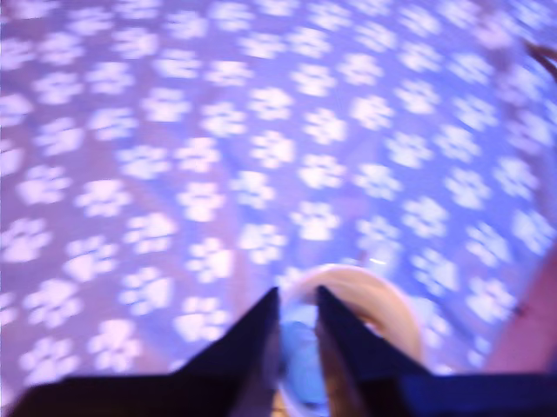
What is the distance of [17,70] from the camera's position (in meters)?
0.323

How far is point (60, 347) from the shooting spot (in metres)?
0.258

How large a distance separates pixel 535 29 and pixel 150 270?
402 millimetres

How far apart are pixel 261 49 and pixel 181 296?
220 millimetres

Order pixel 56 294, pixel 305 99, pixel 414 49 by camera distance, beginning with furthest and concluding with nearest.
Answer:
1. pixel 414 49
2. pixel 305 99
3. pixel 56 294

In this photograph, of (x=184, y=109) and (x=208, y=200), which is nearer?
(x=208, y=200)

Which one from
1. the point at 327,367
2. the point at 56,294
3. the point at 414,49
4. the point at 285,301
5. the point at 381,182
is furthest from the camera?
the point at 414,49

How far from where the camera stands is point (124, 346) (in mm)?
261

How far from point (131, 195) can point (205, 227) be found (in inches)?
2.40

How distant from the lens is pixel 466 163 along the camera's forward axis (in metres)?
0.319

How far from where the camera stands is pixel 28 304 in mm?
266

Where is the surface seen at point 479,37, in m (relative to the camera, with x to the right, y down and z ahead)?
(0.180, -0.158, 0.358)

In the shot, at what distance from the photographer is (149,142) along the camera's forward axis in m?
0.309

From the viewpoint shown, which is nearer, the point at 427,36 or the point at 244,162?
the point at 244,162

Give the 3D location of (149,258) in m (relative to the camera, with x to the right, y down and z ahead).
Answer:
(-0.094, 0.033, 0.280)

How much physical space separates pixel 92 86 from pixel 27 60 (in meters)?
0.061

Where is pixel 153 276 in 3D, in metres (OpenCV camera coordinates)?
(-0.090, 0.045, 0.277)

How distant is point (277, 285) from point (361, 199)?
0.093 meters

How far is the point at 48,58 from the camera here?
32.8 cm

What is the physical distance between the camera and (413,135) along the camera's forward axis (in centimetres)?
32.5

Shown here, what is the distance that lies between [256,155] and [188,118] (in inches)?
2.49

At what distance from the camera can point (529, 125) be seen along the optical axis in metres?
0.324

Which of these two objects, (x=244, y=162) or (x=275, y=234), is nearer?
(x=275, y=234)
